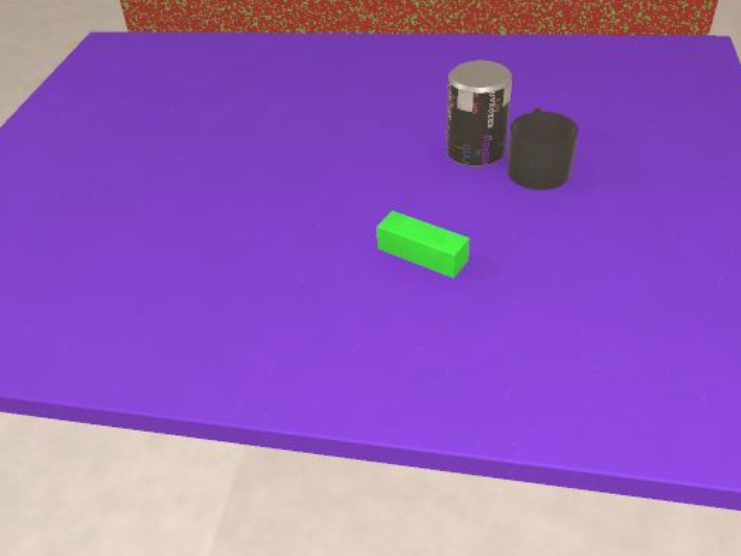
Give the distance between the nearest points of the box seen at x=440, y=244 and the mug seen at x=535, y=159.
5.9 in

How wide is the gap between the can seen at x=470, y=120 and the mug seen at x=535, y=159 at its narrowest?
0.4 in

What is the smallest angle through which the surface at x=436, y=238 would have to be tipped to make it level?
1°

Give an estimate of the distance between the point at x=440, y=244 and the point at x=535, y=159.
6.9 in

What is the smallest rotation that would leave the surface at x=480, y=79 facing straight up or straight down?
0°

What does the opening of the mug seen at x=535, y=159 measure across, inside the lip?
2.7 in

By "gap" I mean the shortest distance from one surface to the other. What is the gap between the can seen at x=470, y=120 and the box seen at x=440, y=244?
6.0 in

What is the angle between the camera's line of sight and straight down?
47°

